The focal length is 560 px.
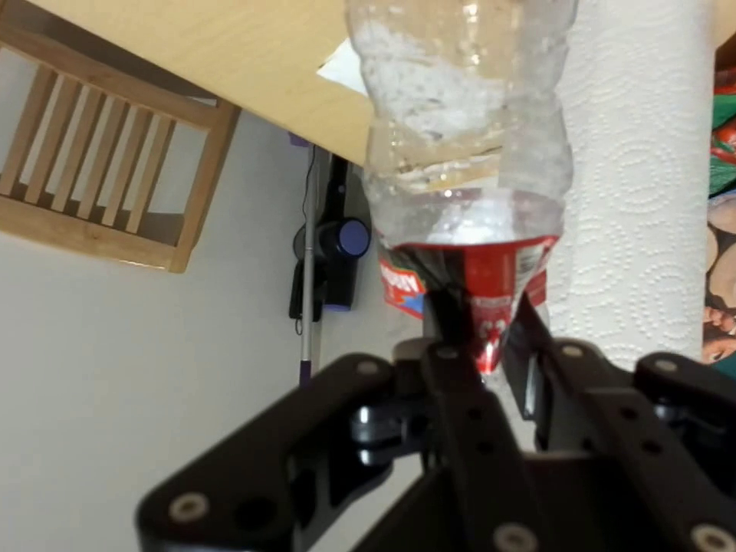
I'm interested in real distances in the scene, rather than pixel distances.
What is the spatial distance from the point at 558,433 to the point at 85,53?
122.3 centimetres

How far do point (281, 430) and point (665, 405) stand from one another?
79mm

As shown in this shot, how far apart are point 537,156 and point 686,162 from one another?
0.22 metres

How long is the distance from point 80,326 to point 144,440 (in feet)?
0.88

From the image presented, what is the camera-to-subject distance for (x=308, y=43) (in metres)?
0.51

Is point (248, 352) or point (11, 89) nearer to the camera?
point (11, 89)

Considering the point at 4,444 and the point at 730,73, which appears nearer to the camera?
the point at 730,73

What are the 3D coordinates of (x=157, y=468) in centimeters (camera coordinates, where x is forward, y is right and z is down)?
(117.9, -43.7, 40.0)

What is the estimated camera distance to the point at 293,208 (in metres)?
1.40

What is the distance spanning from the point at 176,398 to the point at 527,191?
1.19 m

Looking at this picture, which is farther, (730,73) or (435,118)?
(730,73)

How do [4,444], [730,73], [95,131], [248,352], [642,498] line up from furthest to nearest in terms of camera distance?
[248,352], [95,131], [4,444], [730,73], [642,498]

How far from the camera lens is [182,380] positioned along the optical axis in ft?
4.01

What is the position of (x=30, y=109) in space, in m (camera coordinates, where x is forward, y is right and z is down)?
(1.058, -0.625, -0.309)

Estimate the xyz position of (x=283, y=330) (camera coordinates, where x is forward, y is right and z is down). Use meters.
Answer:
(1.365, -0.204, 0.133)

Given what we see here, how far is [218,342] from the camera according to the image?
127.2cm

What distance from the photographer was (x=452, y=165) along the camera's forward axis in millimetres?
150

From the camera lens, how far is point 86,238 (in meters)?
1.11

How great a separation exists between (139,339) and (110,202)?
28.3 centimetres

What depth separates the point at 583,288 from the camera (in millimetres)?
309

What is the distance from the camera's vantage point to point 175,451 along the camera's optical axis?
3.950 feet

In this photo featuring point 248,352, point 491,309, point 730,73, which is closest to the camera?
point 491,309

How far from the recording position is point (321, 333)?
1.36 m
